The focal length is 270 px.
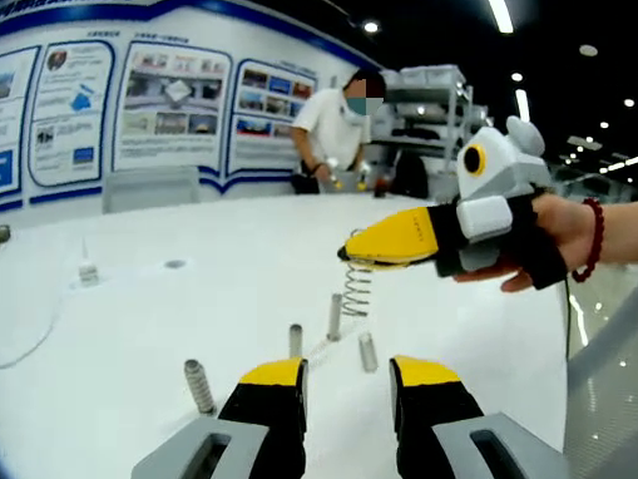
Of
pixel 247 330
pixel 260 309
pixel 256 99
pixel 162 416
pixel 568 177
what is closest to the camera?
pixel 162 416

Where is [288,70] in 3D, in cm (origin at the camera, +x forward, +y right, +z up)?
(228.4, -33.9, 168.8)

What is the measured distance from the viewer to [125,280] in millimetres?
358

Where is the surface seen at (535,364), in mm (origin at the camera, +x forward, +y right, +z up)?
(217, 260, -157)

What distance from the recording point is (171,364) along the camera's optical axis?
219 millimetres

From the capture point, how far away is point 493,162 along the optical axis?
16.4cm

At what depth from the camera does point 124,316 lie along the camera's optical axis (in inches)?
10.73

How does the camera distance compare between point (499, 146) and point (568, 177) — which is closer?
point (499, 146)

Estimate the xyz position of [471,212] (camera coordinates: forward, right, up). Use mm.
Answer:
(127, 83, 15)

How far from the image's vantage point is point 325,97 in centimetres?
141.9

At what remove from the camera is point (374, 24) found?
2207mm

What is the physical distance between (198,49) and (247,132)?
3.019 ft

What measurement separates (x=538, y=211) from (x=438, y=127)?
13.257 ft

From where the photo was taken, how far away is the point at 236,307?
340mm

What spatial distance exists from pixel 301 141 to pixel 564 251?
4.813 ft

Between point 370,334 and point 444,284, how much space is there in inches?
9.37

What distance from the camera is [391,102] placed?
2.737 metres

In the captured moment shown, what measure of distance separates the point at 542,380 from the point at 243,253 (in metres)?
0.547

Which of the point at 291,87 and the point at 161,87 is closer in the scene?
the point at 161,87

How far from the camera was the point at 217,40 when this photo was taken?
168.6 centimetres

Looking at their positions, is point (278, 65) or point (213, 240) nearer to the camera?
point (213, 240)

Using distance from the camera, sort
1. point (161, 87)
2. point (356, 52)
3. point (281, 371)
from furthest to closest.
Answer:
point (356, 52) > point (161, 87) > point (281, 371)

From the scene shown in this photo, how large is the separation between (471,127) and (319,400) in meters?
3.893
